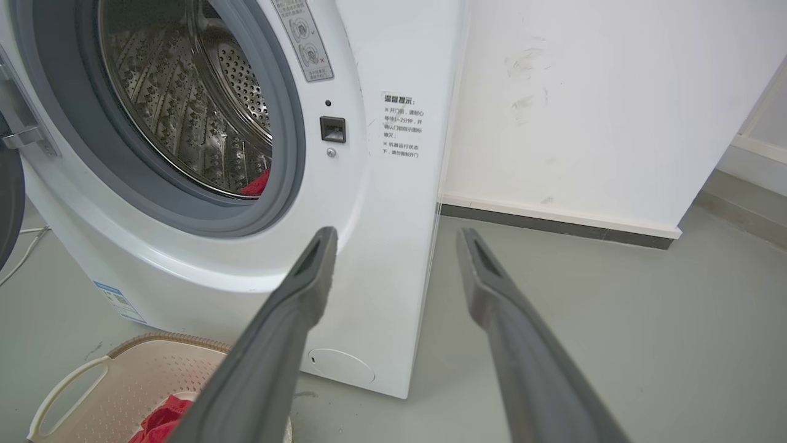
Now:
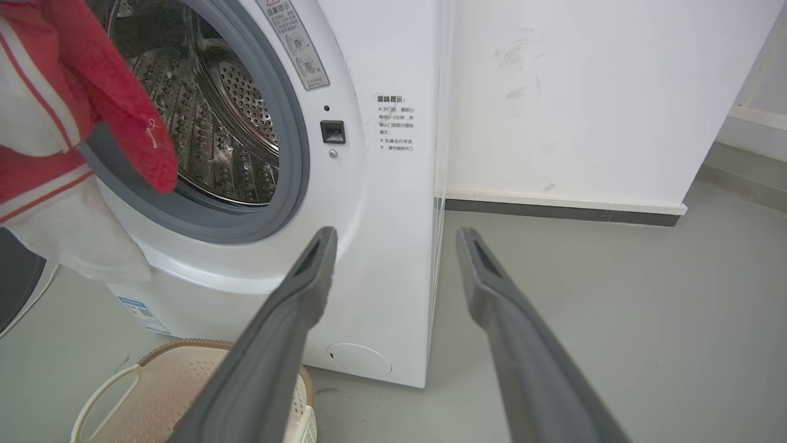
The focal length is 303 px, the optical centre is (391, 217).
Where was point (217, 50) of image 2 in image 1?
[218, 31]
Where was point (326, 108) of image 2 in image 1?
[327, 103]
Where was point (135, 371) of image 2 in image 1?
[105, 363]
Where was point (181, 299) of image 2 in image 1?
[159, 289]
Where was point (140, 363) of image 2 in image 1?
[110, 354]
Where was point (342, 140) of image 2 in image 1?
[342, 139]
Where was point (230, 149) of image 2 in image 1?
[223, 135]
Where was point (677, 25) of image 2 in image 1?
[690, 48]
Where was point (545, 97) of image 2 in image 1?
[551, 109]
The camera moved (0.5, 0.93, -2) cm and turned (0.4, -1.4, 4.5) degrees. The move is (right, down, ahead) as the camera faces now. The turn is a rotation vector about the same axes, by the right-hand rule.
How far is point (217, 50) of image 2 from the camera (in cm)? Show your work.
Same point in image 1: (218, 31)
Lens distortion: small
Corrected for the turn = (218, 31) rotated by (-0.4, 1.4, -4.5) degrees = (215, 50)
Shift in x = 215 - 217 = -2 px, too small to triangulate
Depth by eye ≈ 65.8 cm
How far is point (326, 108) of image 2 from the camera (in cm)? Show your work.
Same point in image 1: (327, 103)
Lens distortion: small
Corrected for the turn = (327, 103) rotated by (-0.4, 1.4, -4.5) degrees = (326, 111)
Shift in y = 111 - 108 = 3 px, too small to triangulate
Depth by eye ≈ 27.8 cm
